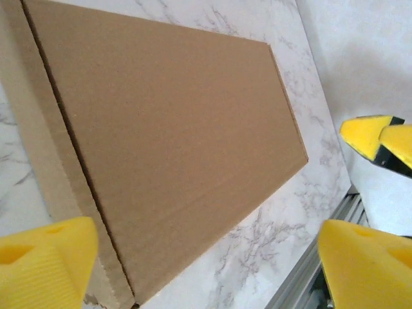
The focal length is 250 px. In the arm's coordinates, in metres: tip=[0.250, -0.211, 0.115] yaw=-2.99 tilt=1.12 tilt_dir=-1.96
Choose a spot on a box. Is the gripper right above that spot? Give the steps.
Box: pixel (168, 142)
Spot straight below the gripper: (130, 235)
Offset right in the picture ~ 0.020 m
Offset up in the picture ~ 0.059 m
Picture right, in the arm's axes = (cos(yaw), sin(yaw)) = (cos(-2.99), sin(-2.99)) = (-0.989, -0.151)
Picture up, in the arm's axes = (-sin(yaw), cos(yaw)) = (0.151, -0.989)
Move = offset right * picture right + offset up * picture up = 0.020 * (-0.989, -0.151) + 0.059 * (0.151, -0.989) = (-0.011, -0.061) m
New position = tip + move = (0.250, -0.211) + (-0.011, -0.061) = (0.239, -0.272) m
Length of the move = sqrt((-0.011)**2 + (-0.061)**2) = 0.062 m
Lined up (within 0.02 m)? 0.062 >= 0.02, so no
